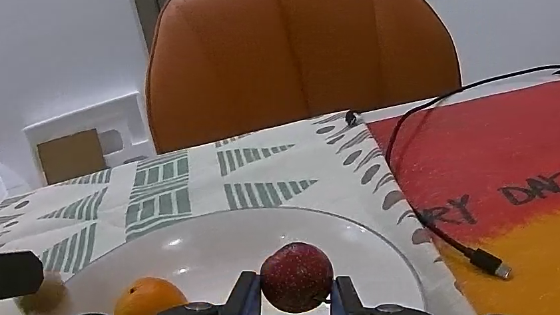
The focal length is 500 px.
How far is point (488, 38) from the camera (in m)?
1.176
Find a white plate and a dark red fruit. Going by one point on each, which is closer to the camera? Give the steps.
White plate: pixel (202, 254), depth ≈ 29.4 cm
Dark red fruit: pixel (297, 274), depth ≈ 14.0 cm
Comparison: 14.0 < 29.4
Closer: dark red fruit
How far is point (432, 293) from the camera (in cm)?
23.7
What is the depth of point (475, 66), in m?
1.285
